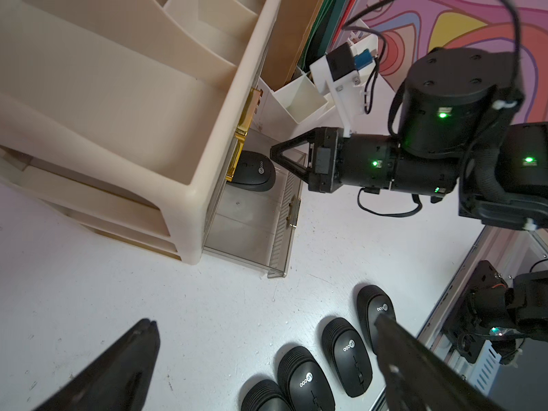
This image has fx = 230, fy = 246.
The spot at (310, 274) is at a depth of 389 millimeters.
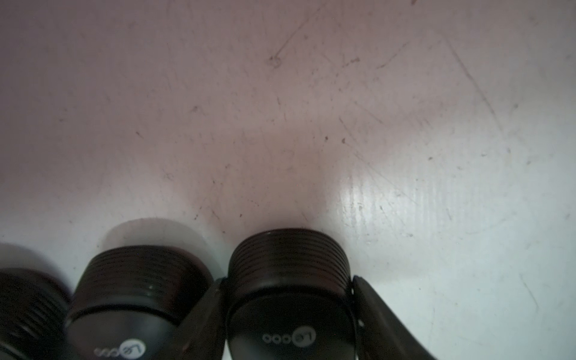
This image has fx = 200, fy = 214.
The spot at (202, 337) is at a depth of 72 millimeters.
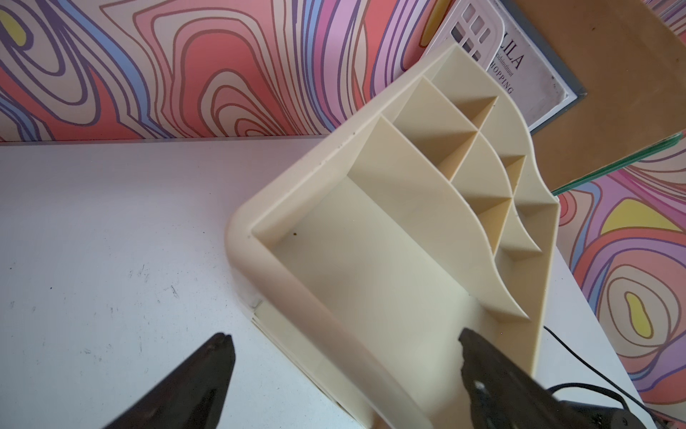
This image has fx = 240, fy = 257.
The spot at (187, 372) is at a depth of 74 millimeters.
